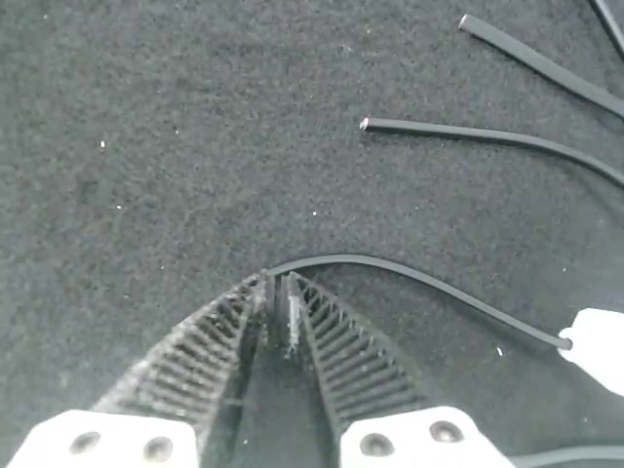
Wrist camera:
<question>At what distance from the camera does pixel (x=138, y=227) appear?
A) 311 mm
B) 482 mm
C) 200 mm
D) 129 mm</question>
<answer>D</answer>
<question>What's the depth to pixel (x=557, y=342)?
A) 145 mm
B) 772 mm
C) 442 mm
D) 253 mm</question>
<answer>A</answer>
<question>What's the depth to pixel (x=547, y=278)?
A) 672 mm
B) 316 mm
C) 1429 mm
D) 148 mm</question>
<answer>D</answer>
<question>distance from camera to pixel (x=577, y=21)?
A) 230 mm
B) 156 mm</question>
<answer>B</answer>
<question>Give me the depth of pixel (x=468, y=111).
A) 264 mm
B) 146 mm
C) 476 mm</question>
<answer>B</answer>
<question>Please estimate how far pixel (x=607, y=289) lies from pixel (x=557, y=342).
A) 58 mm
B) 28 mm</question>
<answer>B</answer>
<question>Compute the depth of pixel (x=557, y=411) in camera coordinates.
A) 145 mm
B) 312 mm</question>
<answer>A</answer>
